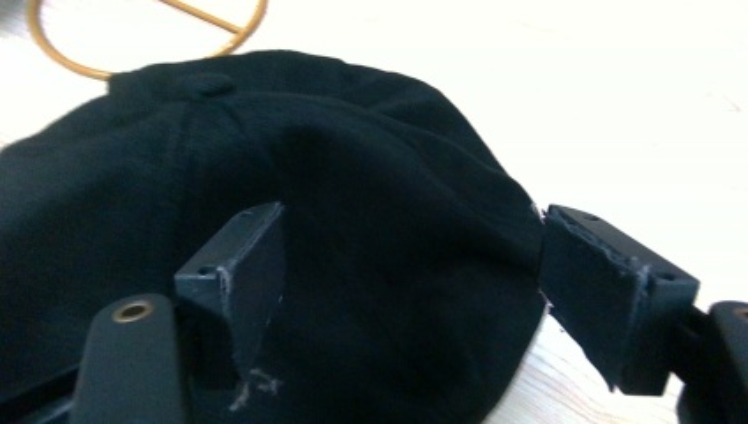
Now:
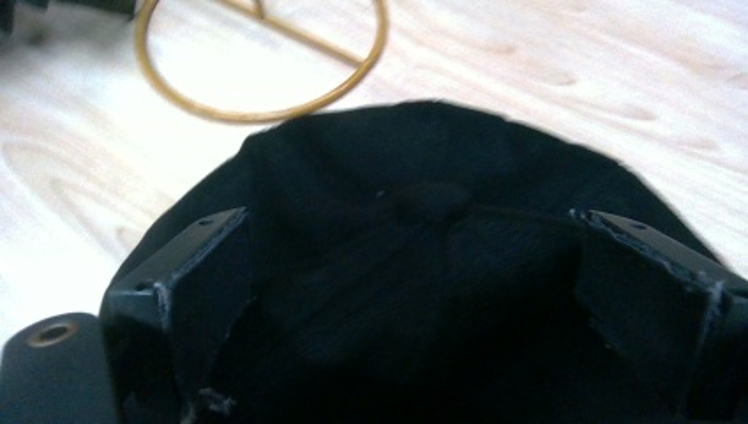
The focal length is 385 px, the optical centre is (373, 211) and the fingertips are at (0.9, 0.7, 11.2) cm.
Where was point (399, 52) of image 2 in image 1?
[277, 20]
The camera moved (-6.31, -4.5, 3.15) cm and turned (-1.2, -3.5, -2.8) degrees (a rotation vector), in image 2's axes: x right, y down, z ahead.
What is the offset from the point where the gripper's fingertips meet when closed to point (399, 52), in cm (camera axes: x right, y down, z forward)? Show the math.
Same point in image 1: (277, 20)
Lens distortion: small
With the camera's turn undone = (277, 20) rotated by (1.2, 3.5, 2.8) degrees = (310, 8)
Shift in x = 310 - 399 = -89 px
Pixels from centre = 310 - 373 = -63 px
Depth = (focal length * move right - pixels from centre * move ahead) / shift = (385 * (-6.31) - (-63) * 3.15) / (-89) = (-2429.35 - (-198.45)) / (-89) = -2230.9 / (-89) = 25.1 cm
Right of the camera = (x - centre x) * depth / focal length = (399 - 373) * 25.1 / 385 = 1.7 cm
Down from the camera = (y - centre y) * depth / focal length = (52 - 211) * 25.1 / 385 = -10.4 cm
Offset = (right, down, depth) - fingertips = (1.7, -10.4, 25.1) - (0.9, 0.7, 11.2) = (0.8, -11.1, 13.9) cm
Between the fingers? no
